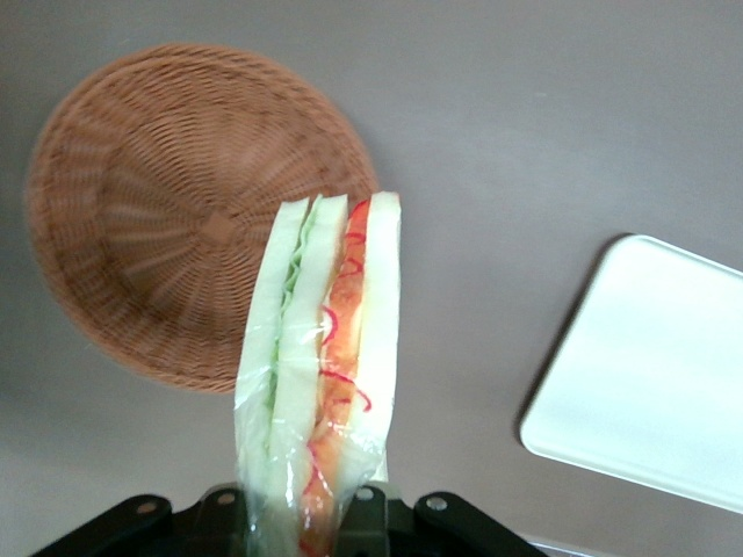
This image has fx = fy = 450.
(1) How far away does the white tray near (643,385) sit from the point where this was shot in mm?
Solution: approximately 501 mm
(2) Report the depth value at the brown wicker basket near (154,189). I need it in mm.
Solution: approximately 404 mm
